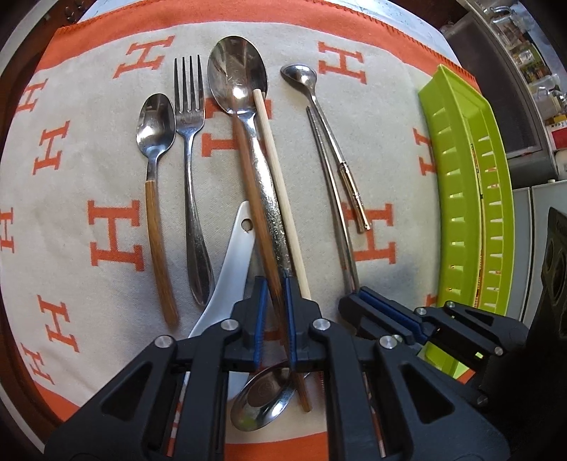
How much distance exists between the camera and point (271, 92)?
0.129 m

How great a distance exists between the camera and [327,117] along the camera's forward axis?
135 millimetres

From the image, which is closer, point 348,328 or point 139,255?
point 139,255

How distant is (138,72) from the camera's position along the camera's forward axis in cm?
11.1

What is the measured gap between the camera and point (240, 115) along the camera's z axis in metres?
0.121

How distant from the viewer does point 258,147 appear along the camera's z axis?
4.83 inches

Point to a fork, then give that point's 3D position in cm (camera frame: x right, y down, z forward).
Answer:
(191, 109), at (-5.5, -7.2, 11.7)

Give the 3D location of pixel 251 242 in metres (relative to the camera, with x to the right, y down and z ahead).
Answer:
(-0.015, 0.011, 0.120)

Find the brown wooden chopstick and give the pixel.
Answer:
(248,170)

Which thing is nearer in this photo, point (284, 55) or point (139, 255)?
point (139, 255)

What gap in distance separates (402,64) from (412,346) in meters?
0.249

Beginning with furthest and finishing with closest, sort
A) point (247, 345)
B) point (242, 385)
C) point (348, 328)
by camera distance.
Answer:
point (348, 328) → point (242, 385) → point (247, 345)

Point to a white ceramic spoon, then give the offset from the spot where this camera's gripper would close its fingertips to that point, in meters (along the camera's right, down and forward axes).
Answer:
(230, 262), offset (-0.026, -0.013, -0.014)

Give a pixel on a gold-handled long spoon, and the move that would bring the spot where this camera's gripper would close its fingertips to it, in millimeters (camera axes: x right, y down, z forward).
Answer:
[301,76], offset (17, -140, 0)

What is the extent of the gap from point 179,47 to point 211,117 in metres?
0.081

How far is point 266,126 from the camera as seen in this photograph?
121 mm

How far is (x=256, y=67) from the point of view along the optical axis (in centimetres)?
11.3

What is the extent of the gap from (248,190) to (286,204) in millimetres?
22

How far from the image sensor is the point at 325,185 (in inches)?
5.20

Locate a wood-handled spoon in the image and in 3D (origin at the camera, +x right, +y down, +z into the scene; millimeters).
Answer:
(156,121), at (-74, -62, 107)

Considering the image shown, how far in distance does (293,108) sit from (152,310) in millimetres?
157

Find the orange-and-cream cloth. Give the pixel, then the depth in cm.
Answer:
(117,199), 10.8 cm

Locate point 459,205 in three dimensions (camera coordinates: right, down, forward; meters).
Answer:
(0.145, -0.014, 0.131)
